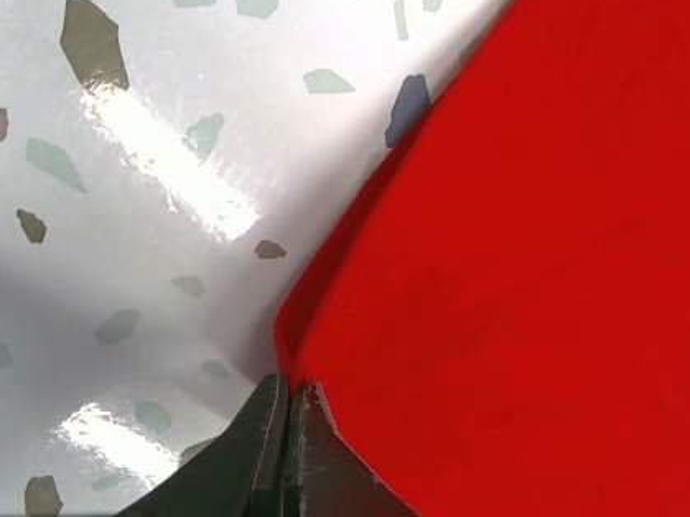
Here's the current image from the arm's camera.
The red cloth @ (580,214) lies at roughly 22.5cm from the camera.
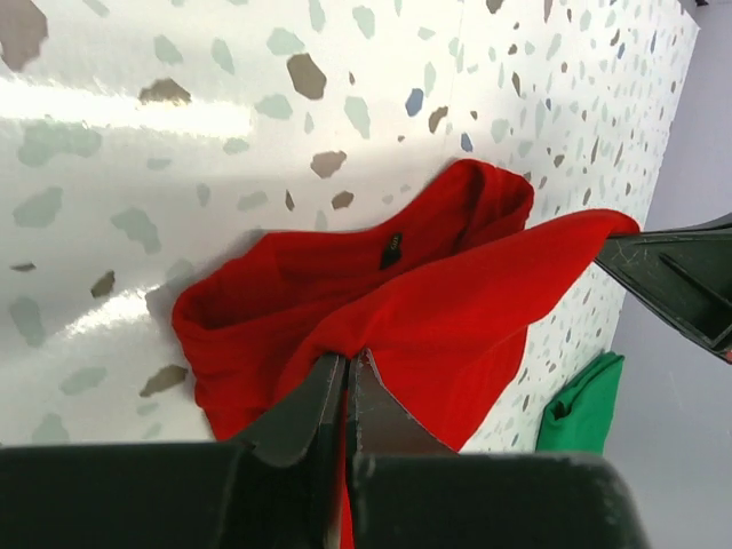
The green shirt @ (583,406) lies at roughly 56.0cm from the camera.
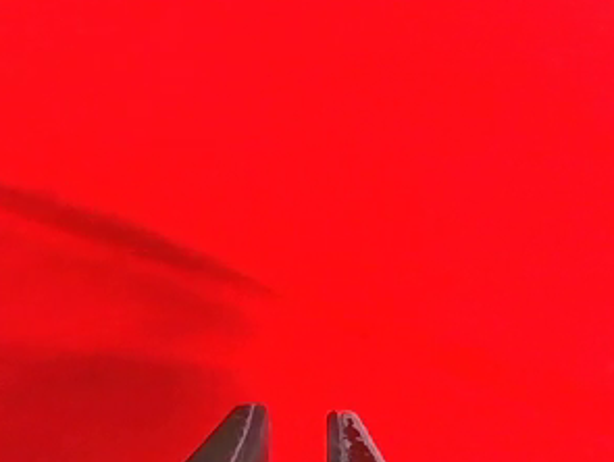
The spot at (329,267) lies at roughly 18.0cm from the camera.
